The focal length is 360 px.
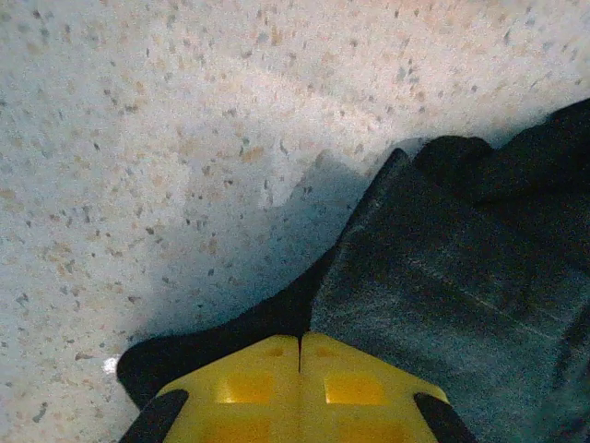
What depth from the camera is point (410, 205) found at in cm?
12.1

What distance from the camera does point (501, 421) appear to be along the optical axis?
145 millimetres

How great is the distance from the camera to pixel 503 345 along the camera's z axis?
132 millimetres

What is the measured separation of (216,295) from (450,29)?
0.403ft

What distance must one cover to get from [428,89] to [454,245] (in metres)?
0.055

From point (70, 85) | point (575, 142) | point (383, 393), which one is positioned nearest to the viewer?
point (383, 393)

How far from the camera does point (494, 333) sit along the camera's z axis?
130 mm

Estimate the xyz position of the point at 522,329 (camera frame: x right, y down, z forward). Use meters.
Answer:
(0.084, 0.040, 0.132)

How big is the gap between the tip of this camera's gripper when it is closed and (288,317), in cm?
2.5

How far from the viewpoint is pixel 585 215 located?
129 mm

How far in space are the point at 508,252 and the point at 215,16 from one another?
0.414 feet

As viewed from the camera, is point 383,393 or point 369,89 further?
point 369,89

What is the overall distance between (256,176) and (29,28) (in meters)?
0.077

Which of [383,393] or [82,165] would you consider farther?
[82,165]

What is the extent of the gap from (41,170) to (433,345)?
5.53 inches

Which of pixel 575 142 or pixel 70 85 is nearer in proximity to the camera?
pixel 70 85

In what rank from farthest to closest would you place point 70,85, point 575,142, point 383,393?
point 575,142 > point 70,85 > point 383,393

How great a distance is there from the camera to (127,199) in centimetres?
11.4

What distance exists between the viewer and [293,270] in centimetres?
12.8

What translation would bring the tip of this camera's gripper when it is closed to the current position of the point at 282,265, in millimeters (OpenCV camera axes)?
(-6, -19, 34)

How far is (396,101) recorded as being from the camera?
0.124 m

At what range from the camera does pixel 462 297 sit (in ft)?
0.410

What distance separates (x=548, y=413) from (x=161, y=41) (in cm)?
20.5

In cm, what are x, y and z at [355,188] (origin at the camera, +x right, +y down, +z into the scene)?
(2.1, -1.1, 12.7)

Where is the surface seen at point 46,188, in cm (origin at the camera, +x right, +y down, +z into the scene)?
(-7.6, -1.0, 10.9)

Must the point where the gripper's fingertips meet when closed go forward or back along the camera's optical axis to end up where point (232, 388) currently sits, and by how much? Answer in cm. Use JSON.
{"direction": "back", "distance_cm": 2.2}

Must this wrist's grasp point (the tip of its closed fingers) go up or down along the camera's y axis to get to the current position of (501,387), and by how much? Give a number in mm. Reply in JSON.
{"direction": "down", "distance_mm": 30}
